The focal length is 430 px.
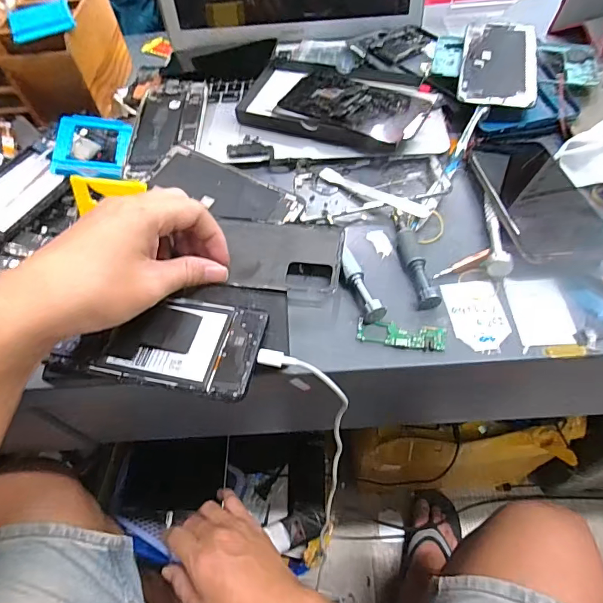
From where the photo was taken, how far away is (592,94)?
43.8 cm

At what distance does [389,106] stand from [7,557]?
1.949 ft

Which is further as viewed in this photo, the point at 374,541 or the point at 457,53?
the point at 374,541

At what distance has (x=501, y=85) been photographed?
43.5cm

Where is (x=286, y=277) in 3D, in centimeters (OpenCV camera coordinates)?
(-1.2, -2.0, 35.0)

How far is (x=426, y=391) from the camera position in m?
0.706

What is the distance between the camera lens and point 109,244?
0.869ft

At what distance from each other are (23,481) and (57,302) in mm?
343

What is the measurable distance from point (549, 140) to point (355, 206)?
0.211 meters

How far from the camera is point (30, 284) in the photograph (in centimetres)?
24.7

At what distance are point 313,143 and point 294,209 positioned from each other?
0.314ft

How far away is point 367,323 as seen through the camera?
0.328 m

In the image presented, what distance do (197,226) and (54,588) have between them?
0.395m

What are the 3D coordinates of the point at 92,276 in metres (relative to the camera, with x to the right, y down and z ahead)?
(-0.126, -0.015, 0.257)

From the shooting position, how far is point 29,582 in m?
0.422

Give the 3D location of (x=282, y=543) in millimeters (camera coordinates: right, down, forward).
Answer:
(-30, 383, 677)

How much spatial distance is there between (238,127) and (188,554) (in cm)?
43.8

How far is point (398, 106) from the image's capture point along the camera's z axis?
419mm

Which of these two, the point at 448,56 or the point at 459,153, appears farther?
the point at 448,56

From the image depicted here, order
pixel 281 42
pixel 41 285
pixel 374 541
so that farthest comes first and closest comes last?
pixel 374 541 > pixel 281 42 > pixel 41 285

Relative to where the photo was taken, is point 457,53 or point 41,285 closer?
point 41,285

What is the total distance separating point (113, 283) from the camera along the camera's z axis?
0.264 metres

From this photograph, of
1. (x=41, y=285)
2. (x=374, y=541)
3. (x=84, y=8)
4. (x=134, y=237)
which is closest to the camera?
(x=41, y=285)
